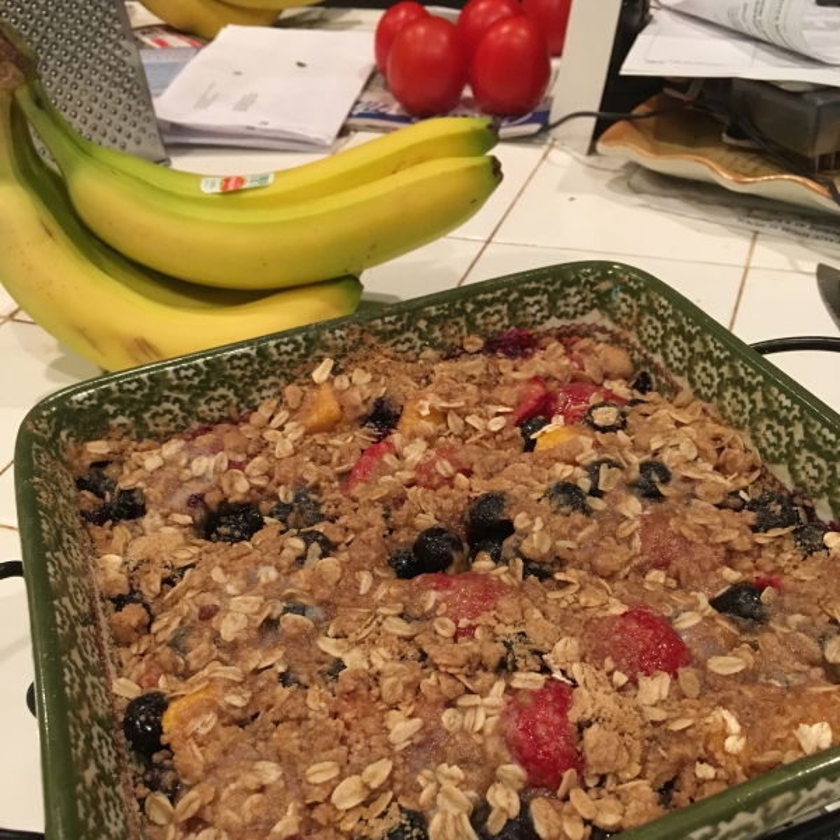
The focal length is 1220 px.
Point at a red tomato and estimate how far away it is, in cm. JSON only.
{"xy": [427, 66], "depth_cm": 71.4}
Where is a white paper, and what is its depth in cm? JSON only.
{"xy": [270, 86], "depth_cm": 75.5}
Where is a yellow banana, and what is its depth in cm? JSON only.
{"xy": [275, 228], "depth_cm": 49.3}
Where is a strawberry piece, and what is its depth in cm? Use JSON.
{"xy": [542, 734], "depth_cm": 37.0}
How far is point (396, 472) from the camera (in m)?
0.432
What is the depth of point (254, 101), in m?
0.737
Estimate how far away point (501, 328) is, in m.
0.473
